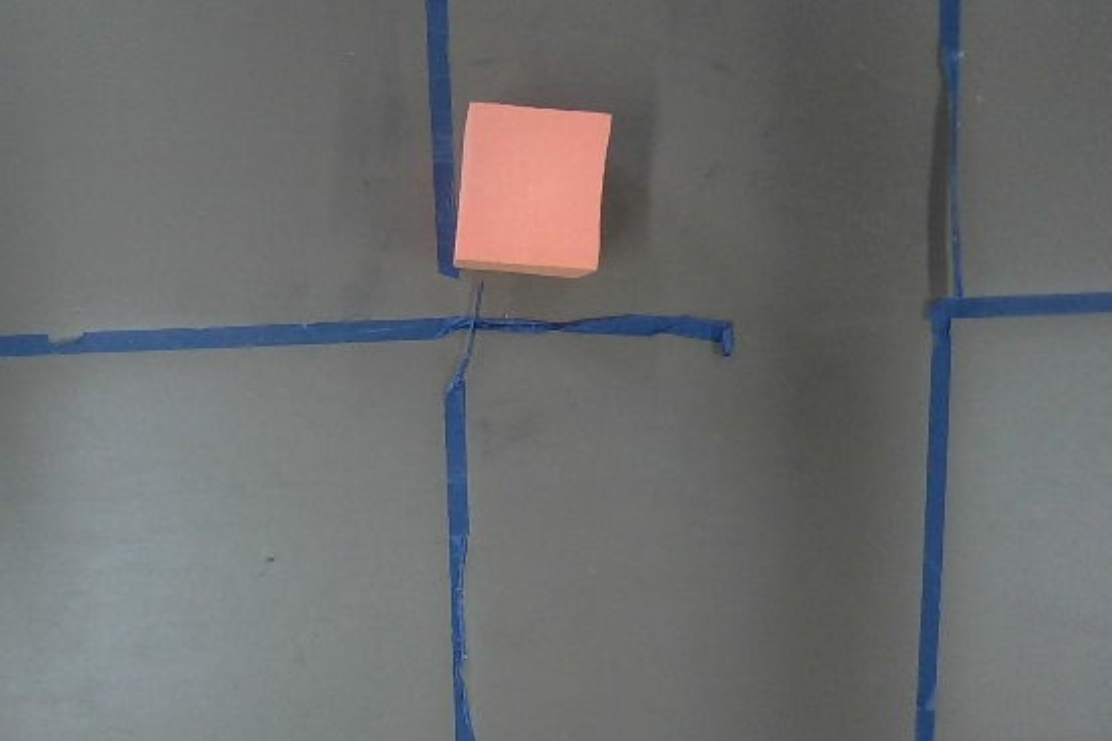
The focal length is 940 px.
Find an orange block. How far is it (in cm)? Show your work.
Position in the image: (532, 162)
Endpoints: (525, 273), (539, 108)
Span in pixels = sqrt((539 - 525)^2 + (273 - 108)^2) = 166 px
Actual span: about 6.5 cm
Depth = focal length * actual span / span in pixels = 940 * 6.5 / 166 = 36.8 cm
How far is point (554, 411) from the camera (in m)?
0.453
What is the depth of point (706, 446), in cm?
45.8
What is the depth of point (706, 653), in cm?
47.3
